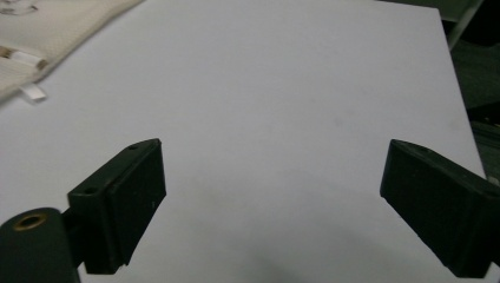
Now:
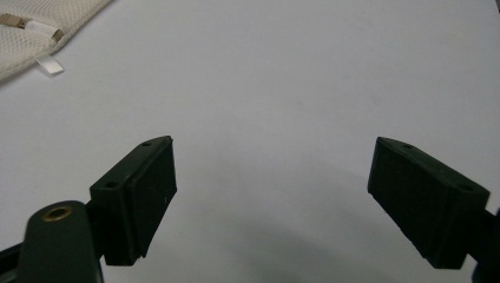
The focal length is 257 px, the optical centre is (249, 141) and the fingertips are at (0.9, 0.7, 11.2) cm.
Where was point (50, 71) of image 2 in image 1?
[33, 97]
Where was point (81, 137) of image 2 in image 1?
[63, 162]
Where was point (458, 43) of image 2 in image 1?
[415, 67]
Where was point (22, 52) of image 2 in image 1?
[6, 79]
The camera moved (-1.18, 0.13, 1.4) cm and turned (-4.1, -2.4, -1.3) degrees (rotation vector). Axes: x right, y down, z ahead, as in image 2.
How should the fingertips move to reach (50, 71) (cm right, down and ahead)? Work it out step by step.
Same point in image 1: (33, 97)
Lens distortion: small
Without the rotation = (33, 97) rotated by (4.1, 2.4, 1.3) degrees = (49, 75)
Disparity in y = 75 - 71 = 4 px, too small to triangulate
Depth ≈ 20.8 cm
Right of the camera ≈ -16.3 cm
Down from the camera ≈ -5.7 cm
Offset = (right, down, depth) - fingertips = (-16.3, -5.7, 20.8) - (0.9, 0.7, 11.2) = (-17.2, -6.4, 9.6) cm
Between the fingers? no
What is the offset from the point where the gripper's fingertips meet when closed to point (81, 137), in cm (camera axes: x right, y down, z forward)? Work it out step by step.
Same point in image 1: (63, 162)
Lens distortion: small
Without the rotation = (63, 162) rotated by (4.1, 2.4, 1.3) degrees = (79, 139)
Disparity in x = 79 - 81 = -2 px, too small to triangulate
Depth ≈ 16.8 cm
Right of the camera = (x - centre x) * depth / focal length = (81 - 249) * 16.8 / 257 = -11.0 cm
Down from the camera = (y - centre y) * depth / focal length = (137 - 141) * 16.8 / 257 = -0.3 cm
Offset = (right, down, depth) - fingertips = (-11.0, -0.3, 16.8) - (0.9, 0.7, 11.2) = (-11.9, -1.0, 5.6) cm
Between the fingers? no
